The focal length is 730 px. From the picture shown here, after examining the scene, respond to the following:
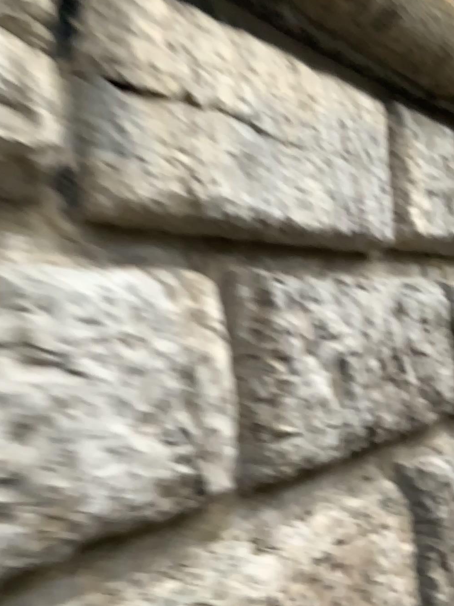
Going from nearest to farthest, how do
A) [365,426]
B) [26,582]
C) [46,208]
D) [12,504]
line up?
[12,504], [26,582], [46,208], [365,426]

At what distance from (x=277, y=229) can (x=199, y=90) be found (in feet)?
0.98

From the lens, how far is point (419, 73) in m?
1.79

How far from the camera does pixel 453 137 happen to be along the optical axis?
6.74 ft

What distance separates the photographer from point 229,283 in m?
1.19

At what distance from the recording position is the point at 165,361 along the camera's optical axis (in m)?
0.98

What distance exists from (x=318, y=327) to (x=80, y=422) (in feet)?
1.83

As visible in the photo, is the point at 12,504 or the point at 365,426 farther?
the point at 365,426

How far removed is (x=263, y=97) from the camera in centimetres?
121

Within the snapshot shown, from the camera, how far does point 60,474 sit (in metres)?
0.81

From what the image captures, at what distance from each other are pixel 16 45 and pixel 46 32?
55mm

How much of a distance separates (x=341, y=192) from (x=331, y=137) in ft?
0.35

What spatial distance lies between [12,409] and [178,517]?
1.36ft

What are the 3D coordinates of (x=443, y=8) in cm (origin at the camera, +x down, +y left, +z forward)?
(-65, -48, 162)

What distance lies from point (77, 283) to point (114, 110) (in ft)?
0.80

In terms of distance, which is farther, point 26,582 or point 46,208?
point 46,208

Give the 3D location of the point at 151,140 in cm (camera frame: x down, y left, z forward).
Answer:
(-22, 10, 100)

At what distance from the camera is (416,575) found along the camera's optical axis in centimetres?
155

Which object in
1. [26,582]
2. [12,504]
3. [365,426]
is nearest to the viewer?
[12,504]

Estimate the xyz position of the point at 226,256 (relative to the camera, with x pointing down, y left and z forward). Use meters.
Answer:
(-0.08, 0.00, 1.25)

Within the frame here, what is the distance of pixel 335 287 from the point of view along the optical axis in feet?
4.66

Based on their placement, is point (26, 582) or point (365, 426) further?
point (365, 426)

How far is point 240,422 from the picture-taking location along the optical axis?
1.14 m
